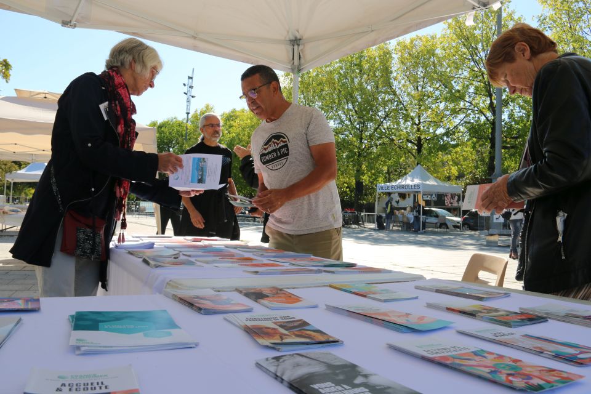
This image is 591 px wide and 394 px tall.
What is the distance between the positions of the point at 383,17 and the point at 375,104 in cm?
1934

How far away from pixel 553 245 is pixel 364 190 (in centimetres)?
2953

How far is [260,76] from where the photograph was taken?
8.95 feet

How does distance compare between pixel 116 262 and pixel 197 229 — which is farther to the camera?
pixel 197 229

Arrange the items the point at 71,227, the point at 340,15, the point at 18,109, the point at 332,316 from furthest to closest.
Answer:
the point at 18,109, the point at 340,15, the point at 71,227, the point at 332,316

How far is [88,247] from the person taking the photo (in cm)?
196

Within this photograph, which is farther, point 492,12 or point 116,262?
point 492,12

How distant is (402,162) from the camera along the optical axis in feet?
87.0

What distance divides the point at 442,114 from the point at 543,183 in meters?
20.6

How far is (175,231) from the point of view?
4996mm

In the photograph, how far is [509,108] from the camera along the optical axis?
1916 centimetres

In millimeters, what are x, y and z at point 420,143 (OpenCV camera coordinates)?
(6102, -2606, 22109)

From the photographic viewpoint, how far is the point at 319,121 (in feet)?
8.78

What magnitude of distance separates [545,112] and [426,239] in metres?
13.6

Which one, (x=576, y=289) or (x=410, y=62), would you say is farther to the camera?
(x=410, y=62)

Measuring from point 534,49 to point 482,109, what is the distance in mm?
19742

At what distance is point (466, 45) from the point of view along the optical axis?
65.3 feet

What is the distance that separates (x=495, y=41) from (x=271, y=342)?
5.36ft

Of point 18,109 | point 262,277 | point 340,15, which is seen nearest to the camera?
point 262,277

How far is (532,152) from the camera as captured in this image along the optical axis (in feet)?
6.05

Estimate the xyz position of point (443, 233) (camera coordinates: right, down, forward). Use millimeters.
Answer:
(6033, 1493, 18406)

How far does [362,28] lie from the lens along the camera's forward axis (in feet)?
13.5

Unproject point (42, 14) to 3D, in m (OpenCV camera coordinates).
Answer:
(-2.01, -1.45, 3.58)
